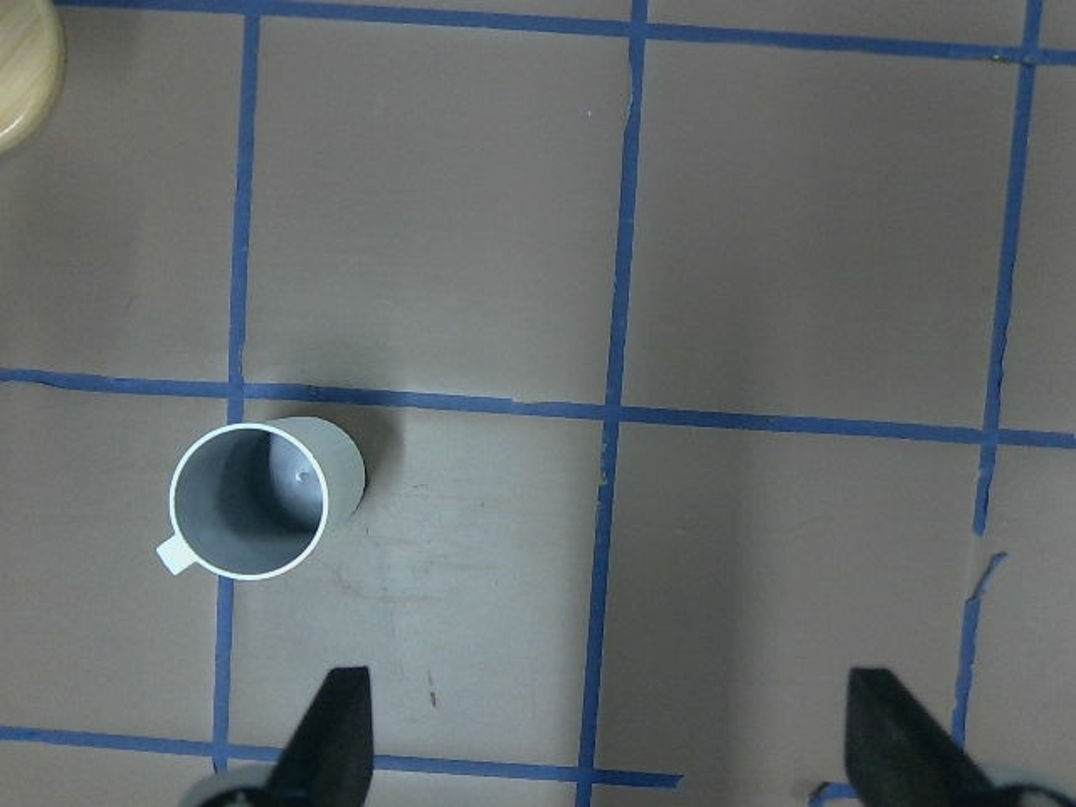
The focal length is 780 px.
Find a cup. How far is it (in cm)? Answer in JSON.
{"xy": [259, 491], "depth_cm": 50.2}
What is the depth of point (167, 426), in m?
0.502
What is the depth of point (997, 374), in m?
0.494
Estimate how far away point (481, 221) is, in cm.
49.1
